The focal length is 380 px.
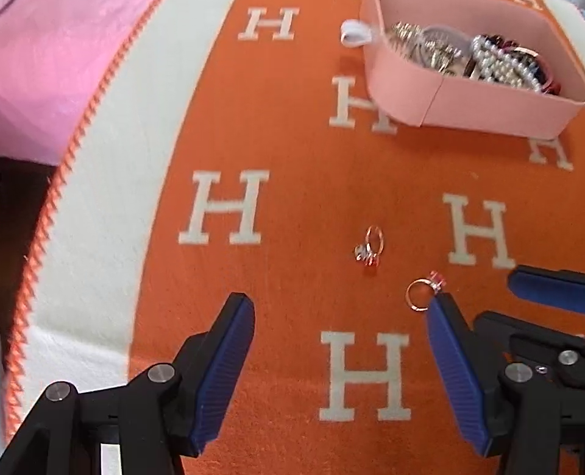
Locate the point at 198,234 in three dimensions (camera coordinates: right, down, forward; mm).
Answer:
(-51, -1, 200)

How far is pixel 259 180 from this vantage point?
0.21 metres

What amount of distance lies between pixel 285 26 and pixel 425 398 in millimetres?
285

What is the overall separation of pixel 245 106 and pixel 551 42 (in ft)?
0.90

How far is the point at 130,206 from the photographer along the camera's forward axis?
0.20 meters

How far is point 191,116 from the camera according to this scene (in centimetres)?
23.2

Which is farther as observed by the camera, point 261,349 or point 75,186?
point 75,186

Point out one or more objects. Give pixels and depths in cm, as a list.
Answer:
- pink box (480, 101): 20.8 cm
- orange H-patterned blanket (291, 107): 23.7 cm

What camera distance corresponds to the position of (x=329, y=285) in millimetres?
191

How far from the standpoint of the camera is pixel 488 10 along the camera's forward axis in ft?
0.83

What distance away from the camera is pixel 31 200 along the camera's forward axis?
915 mm

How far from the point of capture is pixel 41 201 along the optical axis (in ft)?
3.00

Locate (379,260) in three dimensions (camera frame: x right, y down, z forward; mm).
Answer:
(46, 13, 197)

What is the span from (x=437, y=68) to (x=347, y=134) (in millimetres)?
101

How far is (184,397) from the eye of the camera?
7.8 centimetres

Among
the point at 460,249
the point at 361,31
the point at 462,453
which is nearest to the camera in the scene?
the point at 462,453

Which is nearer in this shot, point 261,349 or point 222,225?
point 261,349

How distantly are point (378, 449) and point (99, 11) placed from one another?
0.68 metres
